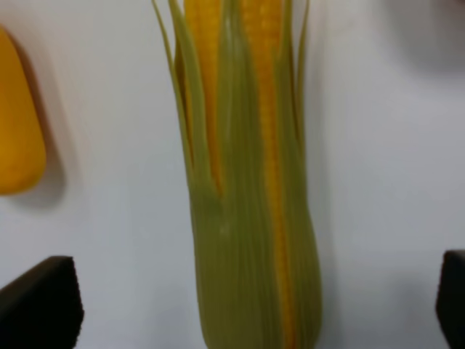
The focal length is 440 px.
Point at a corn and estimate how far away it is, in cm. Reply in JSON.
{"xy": [240, 103], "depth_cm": 13.9}
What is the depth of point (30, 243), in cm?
24.7
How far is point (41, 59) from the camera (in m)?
0.224
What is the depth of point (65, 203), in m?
0.231
